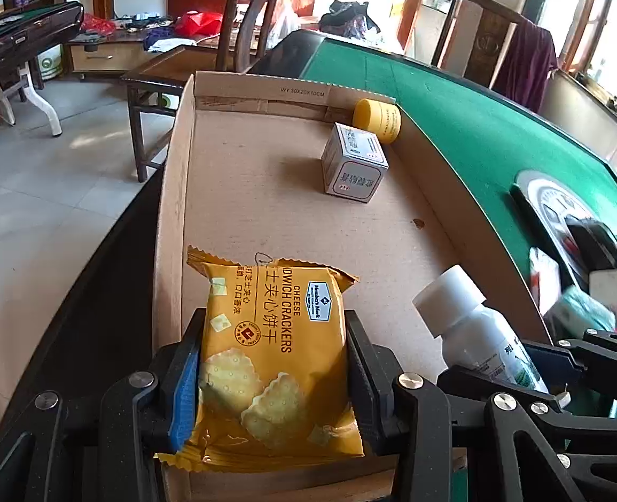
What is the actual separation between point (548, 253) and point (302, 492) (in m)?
0.30

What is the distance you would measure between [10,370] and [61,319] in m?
0.99

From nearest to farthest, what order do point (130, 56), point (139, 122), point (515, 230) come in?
point (515, 230) → point (139, 122) → point (130, 56)

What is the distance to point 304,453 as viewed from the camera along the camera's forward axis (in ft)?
0.28

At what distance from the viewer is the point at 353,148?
0.698 ft

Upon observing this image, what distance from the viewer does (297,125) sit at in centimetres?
28.3

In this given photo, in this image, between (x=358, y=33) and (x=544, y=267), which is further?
(x=358, y=33)

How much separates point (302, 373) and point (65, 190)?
152.8 centimetres

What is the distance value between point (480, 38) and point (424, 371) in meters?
1.40

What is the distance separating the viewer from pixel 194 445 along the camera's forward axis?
81mm

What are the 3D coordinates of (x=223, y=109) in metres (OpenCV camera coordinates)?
(-0.075, -0.128, 0.273)

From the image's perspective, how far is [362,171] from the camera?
0.703ft

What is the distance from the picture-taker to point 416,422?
0.218 ft

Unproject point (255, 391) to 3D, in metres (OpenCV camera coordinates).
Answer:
(-0.015, 0.041, 0.088)

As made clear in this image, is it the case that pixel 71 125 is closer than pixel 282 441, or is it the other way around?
pixel 282 441

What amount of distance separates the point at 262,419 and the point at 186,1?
2.65 metres

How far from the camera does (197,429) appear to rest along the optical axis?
0.08 metres

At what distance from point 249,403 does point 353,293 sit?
4.27 inches

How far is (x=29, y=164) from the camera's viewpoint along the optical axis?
47.26 inches

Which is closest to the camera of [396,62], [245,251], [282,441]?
[282,441]

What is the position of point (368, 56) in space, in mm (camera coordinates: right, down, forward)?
(125, -371, 550)

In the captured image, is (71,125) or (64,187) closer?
(64,187)

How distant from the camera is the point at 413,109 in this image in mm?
410
